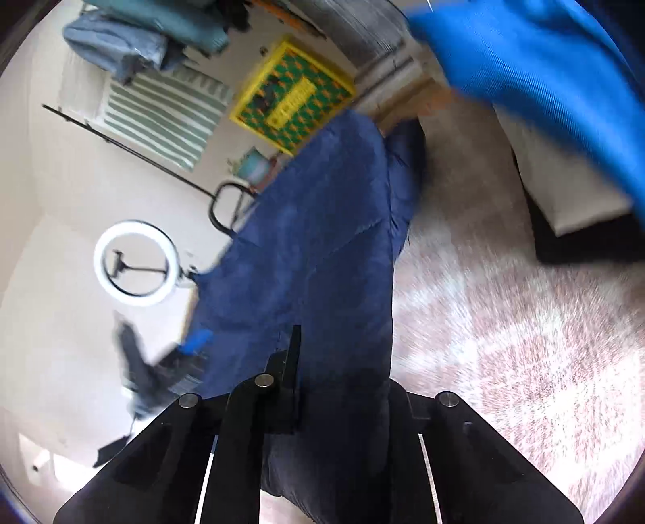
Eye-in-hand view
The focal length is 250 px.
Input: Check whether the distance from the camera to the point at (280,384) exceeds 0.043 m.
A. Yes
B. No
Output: A
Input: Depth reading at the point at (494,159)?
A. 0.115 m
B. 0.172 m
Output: A
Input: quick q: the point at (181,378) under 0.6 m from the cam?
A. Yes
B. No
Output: A
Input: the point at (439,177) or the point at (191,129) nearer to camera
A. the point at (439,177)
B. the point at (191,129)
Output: A
